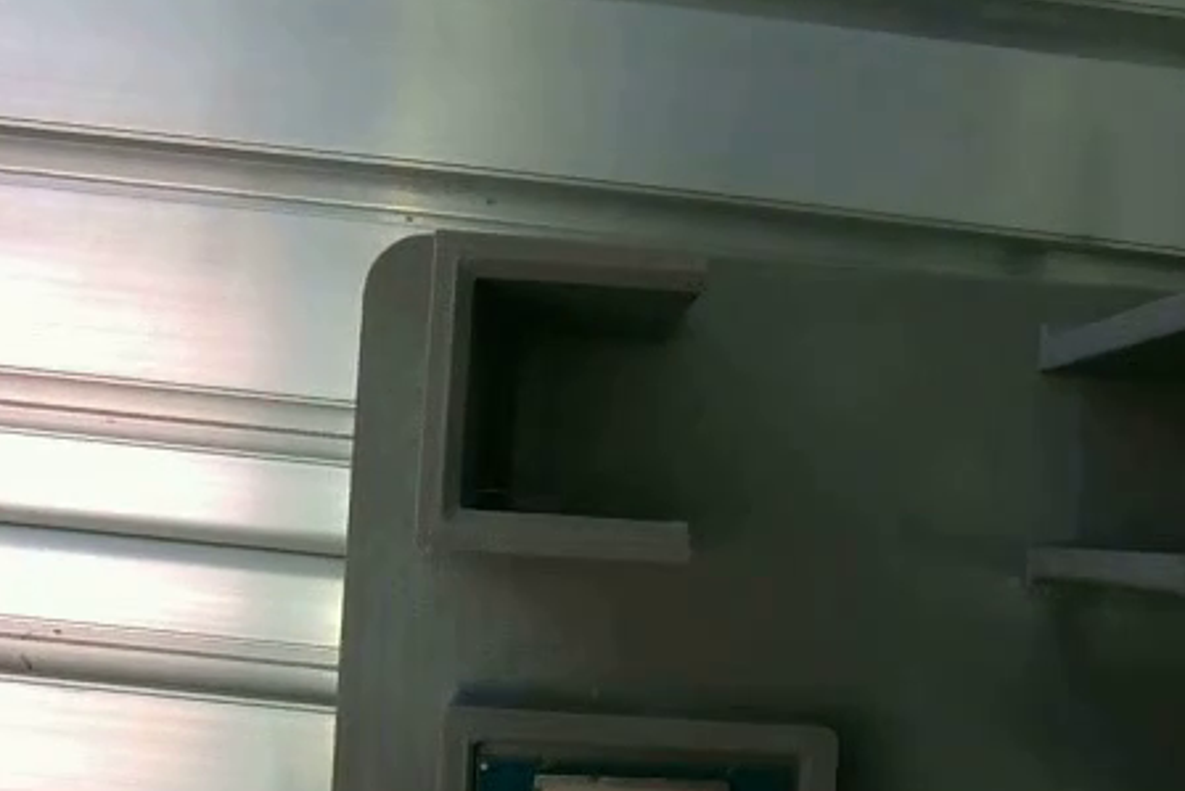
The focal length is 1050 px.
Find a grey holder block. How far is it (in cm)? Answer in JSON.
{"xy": [551, 332], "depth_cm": 15.9}
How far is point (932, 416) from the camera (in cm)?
16.4
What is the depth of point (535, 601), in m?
0.163
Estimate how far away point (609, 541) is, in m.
0.125
